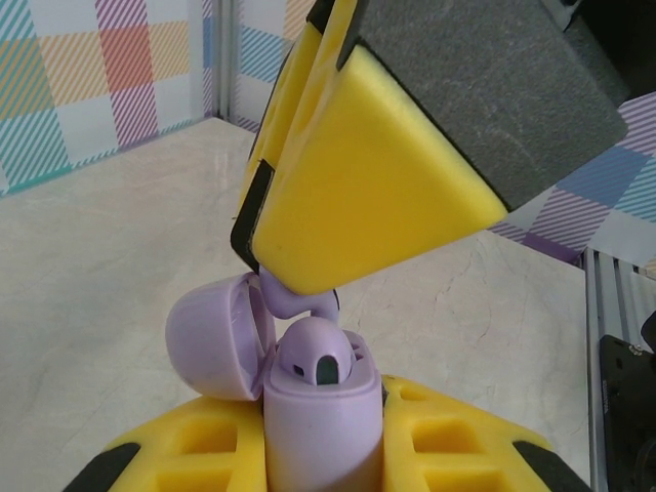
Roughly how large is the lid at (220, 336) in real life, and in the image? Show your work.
True size ~ 1.9 cm
Edges: (205, 285), (240, 400)
Apparent size = sqrt((240 - 205)**2 + (400 - 285)**2) = 120 px
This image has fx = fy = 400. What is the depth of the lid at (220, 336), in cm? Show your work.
Depth = focal length * true size / apparent size = 400 * 1.9 / 120 = 6.3 cm
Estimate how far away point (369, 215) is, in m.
0.064
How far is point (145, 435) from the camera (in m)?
0.062
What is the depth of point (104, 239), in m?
0.477
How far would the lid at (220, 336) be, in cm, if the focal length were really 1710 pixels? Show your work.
Depth = focal length * true size / apparent size = 1710 * 1.9 / 120 = 27.1 cm
